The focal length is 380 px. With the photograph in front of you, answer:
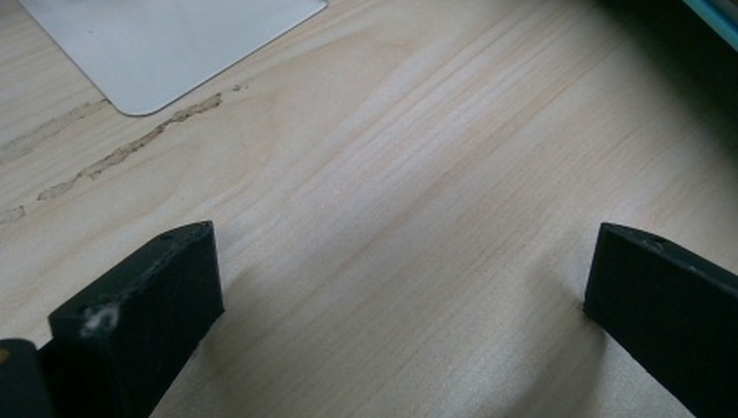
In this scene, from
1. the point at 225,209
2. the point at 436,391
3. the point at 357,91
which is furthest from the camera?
the point at 357,91

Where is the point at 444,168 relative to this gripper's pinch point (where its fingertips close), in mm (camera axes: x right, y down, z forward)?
(13, -19, 2)

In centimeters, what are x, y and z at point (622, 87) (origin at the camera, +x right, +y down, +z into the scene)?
(8.8, -4.2, 12.9)

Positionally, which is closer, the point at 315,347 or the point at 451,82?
the point at 315,347

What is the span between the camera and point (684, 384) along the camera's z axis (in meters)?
0.064

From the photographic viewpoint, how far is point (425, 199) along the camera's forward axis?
0.109 m

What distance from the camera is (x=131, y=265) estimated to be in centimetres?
6.3

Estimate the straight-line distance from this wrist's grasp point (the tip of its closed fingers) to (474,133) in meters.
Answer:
0.039

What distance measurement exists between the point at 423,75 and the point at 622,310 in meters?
0.093

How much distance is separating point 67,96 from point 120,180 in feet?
0.143

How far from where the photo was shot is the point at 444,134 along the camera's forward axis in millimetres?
120

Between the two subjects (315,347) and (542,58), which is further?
(542,58)

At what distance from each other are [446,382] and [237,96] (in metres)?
0.108

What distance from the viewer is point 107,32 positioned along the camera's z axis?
0.141m

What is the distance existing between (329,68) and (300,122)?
0.085ft

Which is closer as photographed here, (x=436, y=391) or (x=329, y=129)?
(x=436, y=391)

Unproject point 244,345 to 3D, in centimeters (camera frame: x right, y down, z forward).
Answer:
(-3.0, 3.3, 9.1)

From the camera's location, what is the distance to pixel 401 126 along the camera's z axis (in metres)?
0.122

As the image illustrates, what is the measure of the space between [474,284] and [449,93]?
66 mm

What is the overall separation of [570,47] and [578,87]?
0.065ft

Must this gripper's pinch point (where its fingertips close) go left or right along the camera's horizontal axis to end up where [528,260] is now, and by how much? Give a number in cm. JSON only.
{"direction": "right", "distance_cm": 3.2}

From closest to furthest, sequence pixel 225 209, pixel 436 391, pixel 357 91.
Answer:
1. pixel 436 391
2. pixel 225 209
3. pixel 357 91

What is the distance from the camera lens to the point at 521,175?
0.113 metres

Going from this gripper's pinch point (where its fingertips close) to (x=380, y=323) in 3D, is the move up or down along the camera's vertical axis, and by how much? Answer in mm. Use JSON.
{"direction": "down", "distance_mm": 22}

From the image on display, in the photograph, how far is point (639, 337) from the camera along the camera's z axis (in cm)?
7.2

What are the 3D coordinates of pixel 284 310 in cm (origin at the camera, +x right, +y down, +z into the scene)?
(-2.1, 2.6, 9.5)

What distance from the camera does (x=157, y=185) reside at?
11.2 cm
